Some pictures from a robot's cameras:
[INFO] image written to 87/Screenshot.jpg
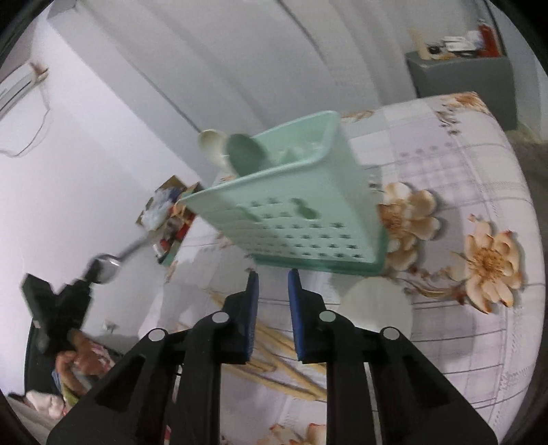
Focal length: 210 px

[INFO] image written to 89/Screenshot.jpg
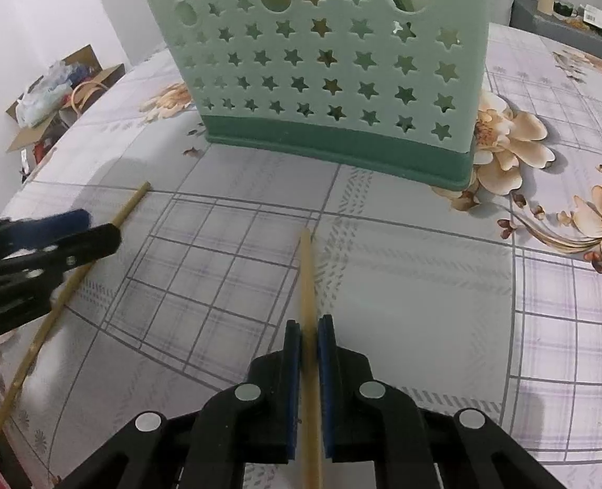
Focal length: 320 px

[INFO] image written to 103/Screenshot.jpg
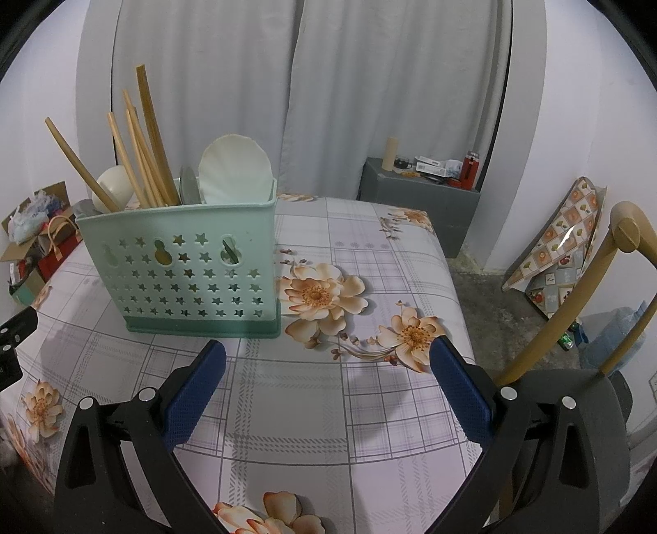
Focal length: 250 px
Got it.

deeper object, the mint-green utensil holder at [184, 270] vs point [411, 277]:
Point [411, 277]
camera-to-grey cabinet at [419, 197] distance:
103 cm
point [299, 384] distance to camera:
21 cm
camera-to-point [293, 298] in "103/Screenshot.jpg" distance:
30 cm
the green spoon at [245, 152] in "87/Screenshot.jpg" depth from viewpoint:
15 cm
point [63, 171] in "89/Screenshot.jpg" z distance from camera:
28 cm
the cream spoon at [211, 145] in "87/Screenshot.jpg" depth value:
24 cm
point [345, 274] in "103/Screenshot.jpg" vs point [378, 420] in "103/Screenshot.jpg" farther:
Point [345, 274] in "103/Screenshot.jpg"
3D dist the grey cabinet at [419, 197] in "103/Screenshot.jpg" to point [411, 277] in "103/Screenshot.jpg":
81 cm
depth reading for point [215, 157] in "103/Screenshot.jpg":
18 cm
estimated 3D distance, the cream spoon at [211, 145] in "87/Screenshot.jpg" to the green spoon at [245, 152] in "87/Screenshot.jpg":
11 cm
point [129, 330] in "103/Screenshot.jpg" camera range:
22 cm
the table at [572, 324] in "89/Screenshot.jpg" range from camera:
10 cm
